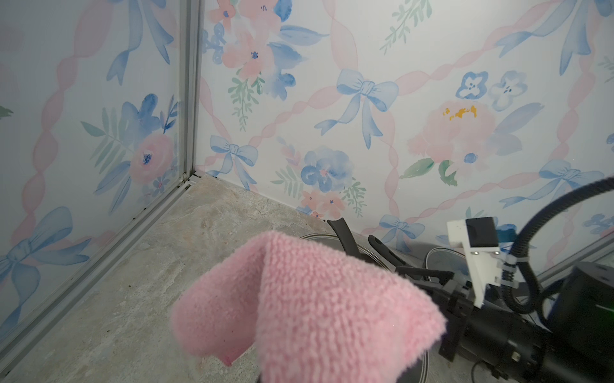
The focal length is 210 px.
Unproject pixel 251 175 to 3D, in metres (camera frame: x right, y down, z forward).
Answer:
(-0.159, -0.058, 0.666)

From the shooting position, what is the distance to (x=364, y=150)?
1.917 feet

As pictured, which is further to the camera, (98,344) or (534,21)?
(534,21)

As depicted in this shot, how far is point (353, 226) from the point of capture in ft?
2.379

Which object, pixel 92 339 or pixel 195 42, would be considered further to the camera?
pixel 195 42

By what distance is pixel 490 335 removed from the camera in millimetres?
215

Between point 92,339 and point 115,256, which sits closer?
point 92,339

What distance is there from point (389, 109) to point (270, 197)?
41.6cm

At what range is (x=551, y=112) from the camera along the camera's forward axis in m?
0.486

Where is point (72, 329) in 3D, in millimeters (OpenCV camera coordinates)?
(-337, 185, 314)

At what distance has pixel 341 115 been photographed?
0.542 m

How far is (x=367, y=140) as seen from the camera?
1.867 feet

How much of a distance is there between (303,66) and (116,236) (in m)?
0.552

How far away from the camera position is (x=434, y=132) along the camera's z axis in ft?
1.767

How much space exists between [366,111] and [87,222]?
61.9cm

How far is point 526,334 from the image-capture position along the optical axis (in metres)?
0.210

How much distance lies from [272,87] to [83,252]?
504 millimetres
